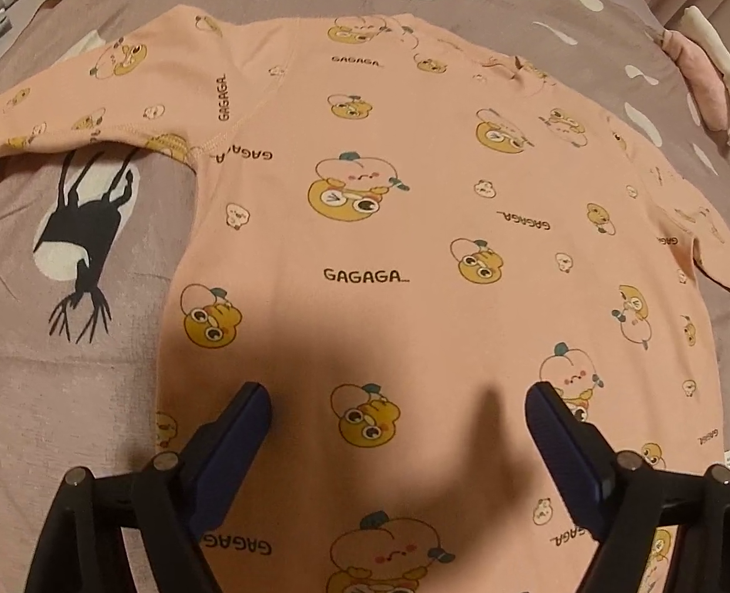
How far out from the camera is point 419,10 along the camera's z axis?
265 millimetres

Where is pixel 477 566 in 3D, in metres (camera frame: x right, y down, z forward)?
(0.040, 0.106, 0.106)

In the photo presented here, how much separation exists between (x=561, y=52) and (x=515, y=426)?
406mm

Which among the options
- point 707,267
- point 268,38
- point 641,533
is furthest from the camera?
point 707,267

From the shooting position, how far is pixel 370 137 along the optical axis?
0.18 m

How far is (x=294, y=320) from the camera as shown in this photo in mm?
132

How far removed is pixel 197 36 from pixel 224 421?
0.731ft

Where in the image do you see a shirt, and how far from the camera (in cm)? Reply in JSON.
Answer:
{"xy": [431, 234], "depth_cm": 16.0}

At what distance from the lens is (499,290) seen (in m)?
0.16

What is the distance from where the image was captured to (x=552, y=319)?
0.515ft

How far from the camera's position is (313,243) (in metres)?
0.15

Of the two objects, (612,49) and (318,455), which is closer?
(318,455)

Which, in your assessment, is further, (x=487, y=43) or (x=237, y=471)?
(x=487, y=43)

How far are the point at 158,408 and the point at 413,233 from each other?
0.414 ft

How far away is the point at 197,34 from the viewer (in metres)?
0.17

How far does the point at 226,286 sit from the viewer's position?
131mm

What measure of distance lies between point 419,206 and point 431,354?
70mm

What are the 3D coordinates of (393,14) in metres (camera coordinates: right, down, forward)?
(0.018, -0.253, 0.252)
